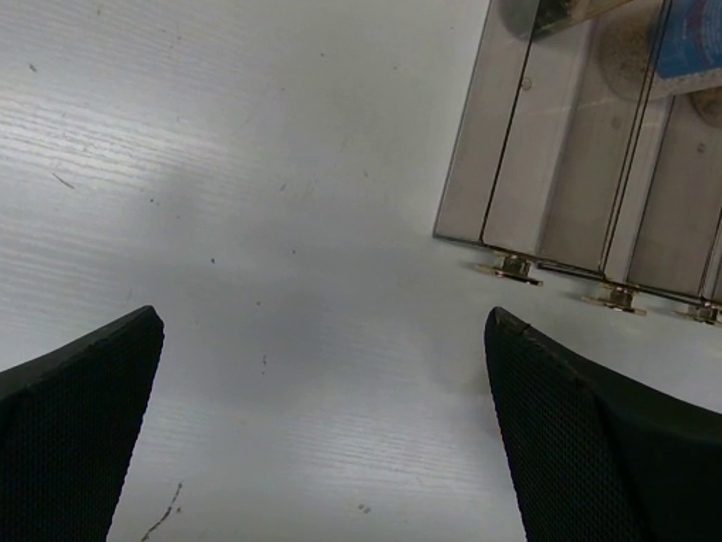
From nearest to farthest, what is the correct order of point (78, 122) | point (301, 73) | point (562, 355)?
point (562, 355)
point (78, 122)
point (301, 73)

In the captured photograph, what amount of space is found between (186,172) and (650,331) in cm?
34.8

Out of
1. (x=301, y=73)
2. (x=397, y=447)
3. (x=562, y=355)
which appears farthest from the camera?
(x=397, y=447)

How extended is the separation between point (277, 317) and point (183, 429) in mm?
83

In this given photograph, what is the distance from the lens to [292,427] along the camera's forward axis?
1.114 ft

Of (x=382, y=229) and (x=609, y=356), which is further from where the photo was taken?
(x=609, y=356)

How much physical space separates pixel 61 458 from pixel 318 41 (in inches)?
10.70

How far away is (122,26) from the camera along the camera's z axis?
278 millimetres

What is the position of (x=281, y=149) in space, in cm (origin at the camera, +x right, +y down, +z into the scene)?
(-4.5, -6.9, 31.4)

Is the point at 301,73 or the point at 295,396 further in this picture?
the point at 295,396

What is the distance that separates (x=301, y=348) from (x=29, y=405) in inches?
9.80

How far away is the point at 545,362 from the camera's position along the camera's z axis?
0.10m

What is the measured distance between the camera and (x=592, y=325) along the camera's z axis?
0.40 meters

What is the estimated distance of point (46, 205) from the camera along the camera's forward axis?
27.8 centimetres

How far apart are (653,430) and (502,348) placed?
0.196 feet

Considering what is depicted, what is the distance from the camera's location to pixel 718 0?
0.30m

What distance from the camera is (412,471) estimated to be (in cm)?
37.1

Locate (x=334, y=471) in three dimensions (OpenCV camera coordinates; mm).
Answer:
(-17, 126, 353)

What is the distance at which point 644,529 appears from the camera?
0.229ft

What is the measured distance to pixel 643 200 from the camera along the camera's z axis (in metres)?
0.40

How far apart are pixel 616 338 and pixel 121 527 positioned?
0.35 m

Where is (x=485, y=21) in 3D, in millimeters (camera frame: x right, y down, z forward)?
(78, -155, 343)

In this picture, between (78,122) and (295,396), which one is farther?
(295,396)
